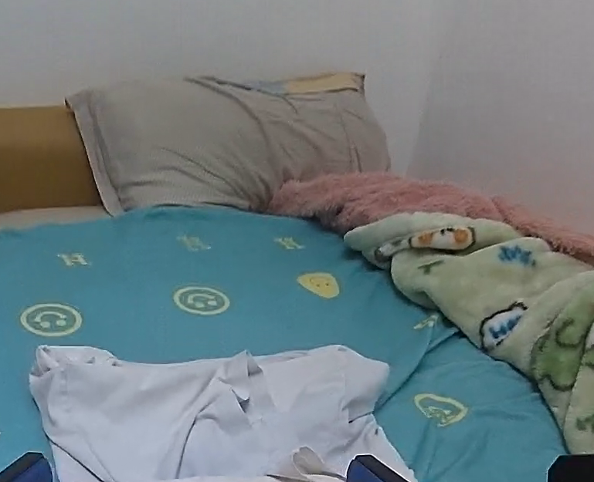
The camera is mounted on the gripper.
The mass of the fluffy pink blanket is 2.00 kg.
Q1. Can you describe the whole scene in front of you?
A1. I see a bed in the corner of a room with pale walls, covered by a teal sheet with yellow smiley faces and other shapes. A grey pillow rests at the head of the bed, and a fluffy pink blanket and a pale green patterned one are bunched along the right side. A white garment lies on the sheet near me.

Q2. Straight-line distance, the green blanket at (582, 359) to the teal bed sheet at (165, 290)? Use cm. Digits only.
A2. 54.9

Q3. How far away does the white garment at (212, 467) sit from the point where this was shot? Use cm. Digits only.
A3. 41.9

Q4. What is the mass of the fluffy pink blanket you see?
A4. The fluffy pink blanket has a mass of 2.00 kg.

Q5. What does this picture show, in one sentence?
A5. It shows a bed with a pillow, bunched-up blankets and a white garment lying on a teal patterned sheet.

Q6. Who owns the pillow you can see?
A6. I can't tell who owns the pillow from the photo.

